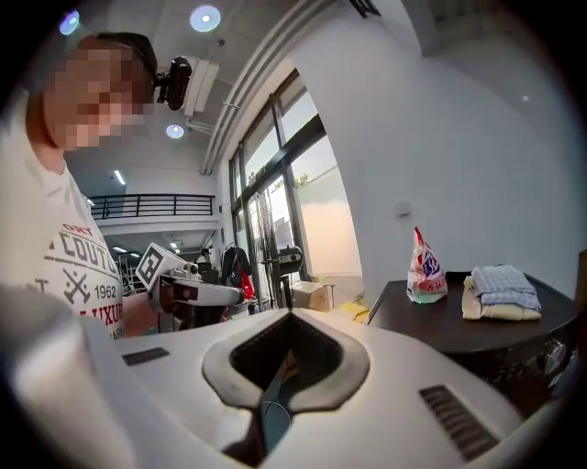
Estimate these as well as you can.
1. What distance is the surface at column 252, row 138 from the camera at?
Somewhere near 2.85 metres.
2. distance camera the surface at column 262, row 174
2.34 metres or so.
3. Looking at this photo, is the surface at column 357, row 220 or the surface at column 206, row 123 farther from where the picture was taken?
The surface at column 206, row 123, by depth.
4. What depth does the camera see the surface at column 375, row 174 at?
It's roughly 0.84 metres from the lens.
